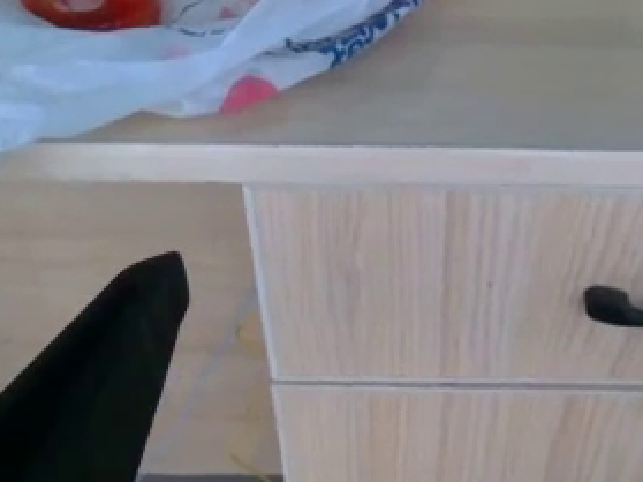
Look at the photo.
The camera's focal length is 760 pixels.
Input: whats closer to the camera the spot at pixel (349, 146) or the spot at pixel (531, 439)
(a) the spot at pixel (349, 146)
(b) the spot at pixel (531, 439)
Output: a
Input: Depth to the spot at pixel (250, 328), please.
(a) 40.3 centimeters
(b) 66.3 centimeters
(c) 108.9 centimeters
Output: c
Input: Please verify whether the lens is less than 60 centimeters from the spot at pixel (321, 123).
(a) No
(b) Yes
Output: b
Input: i need the depth for the spot at pixel (220, 171)
(a) 15.8 centimeters
(b) 23.3 centimeters
(c) 34.6 centimeters
Output: c
Input: what is distance of the spot at pixel (190, 381) to the camera
(a) 35.8 centimeters
(b) 78.9 centimeters
(c) 117.1 centimeters
(d) 53.2 centimeters
Output: c
